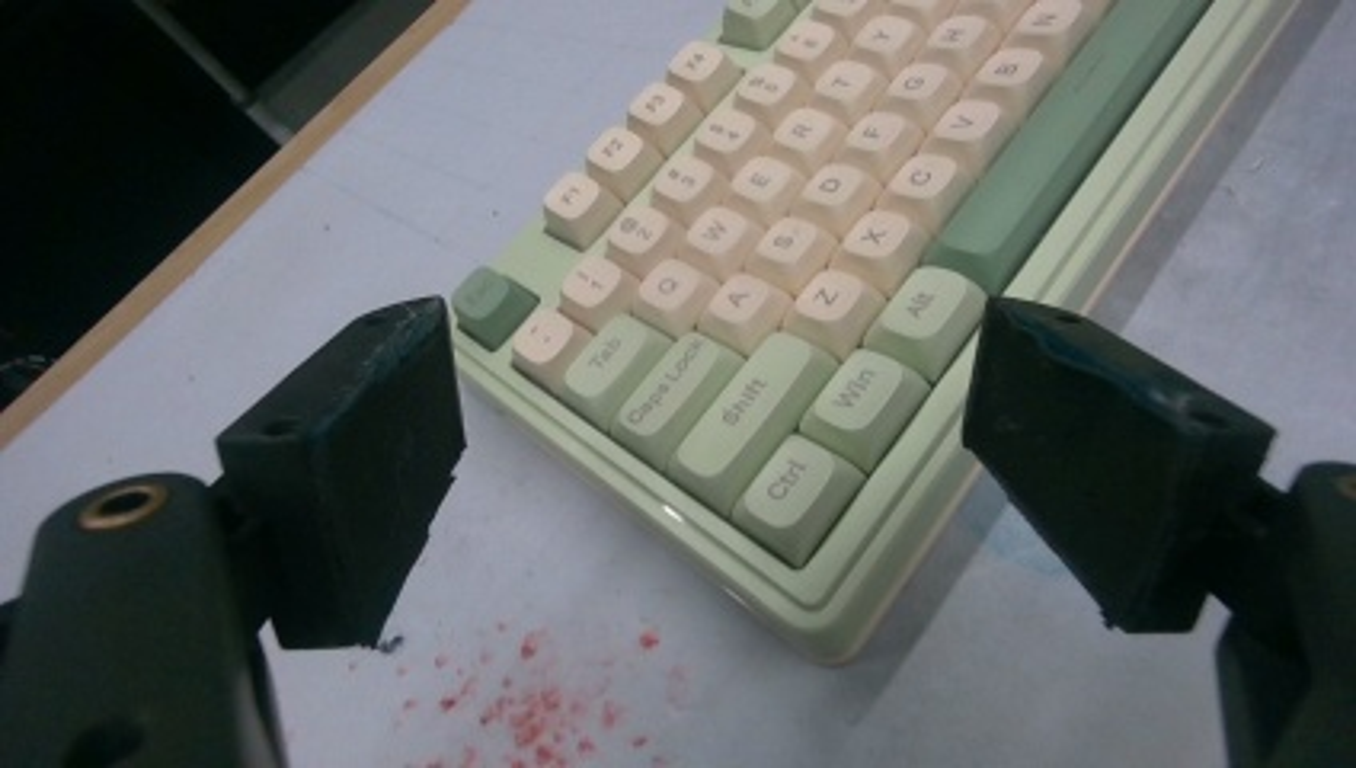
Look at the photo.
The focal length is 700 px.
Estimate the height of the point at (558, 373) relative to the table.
Around 0.030 m
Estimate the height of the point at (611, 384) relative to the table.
Around 0.031 m
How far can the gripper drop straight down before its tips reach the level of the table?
Around 0.068 m
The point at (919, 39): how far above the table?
Around 0.028 m
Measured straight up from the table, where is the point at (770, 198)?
Around 0.030 m
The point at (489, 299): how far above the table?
Around 0.037 m
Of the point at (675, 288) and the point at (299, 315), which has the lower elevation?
The point at (299, 315)
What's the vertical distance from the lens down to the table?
Around 0.150 m
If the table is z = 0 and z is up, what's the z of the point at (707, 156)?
Around 0.033 m
